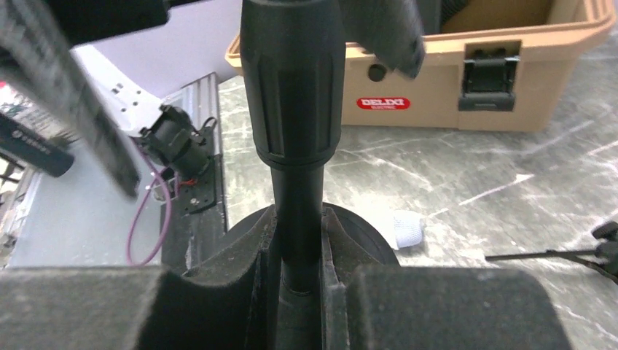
Of the spot at (535, 47) and the spot at (315, 249), the shallower in depth is the spot at (315, 249).
The spot at (19, 205) has a depth from the camera of 75.7 centimetres.
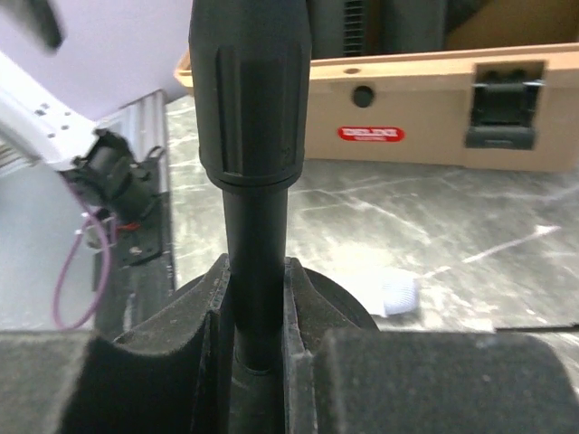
Of the spot at (556, 116) and the spot at (377, 208), the shallower in depth is the spot at (556, 116).
The spot at (497, 179) has a depth from the camera of 45.5 centimetres.
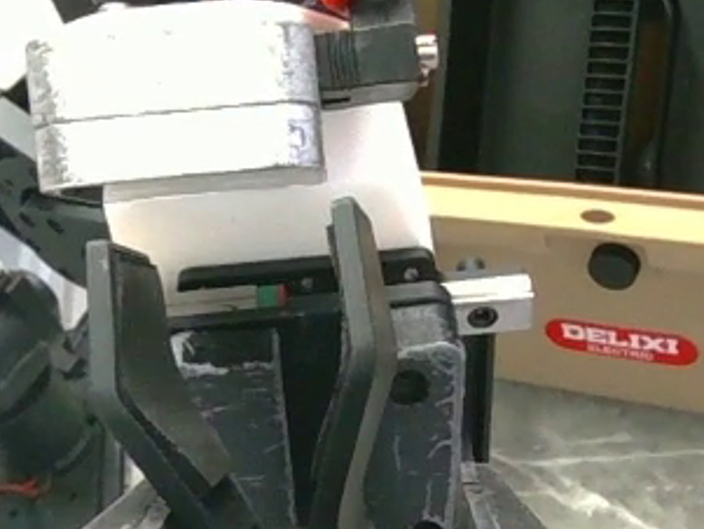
Of the spot at (637, 230) and the spot at (667, 36), the shallower in depth is the spot at (637, 230).
The spot at (342, 492) has a depth from the camera of 11.6 centimetres.
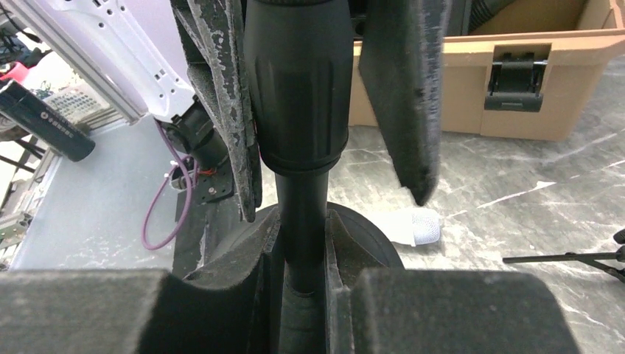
Of the spot at (382, 118) and the spot at (59, 71), the shallower in depth is the spot at (382, 118).
The spot at (313, 184) has a depth from the camera of 10.0 centimetres.
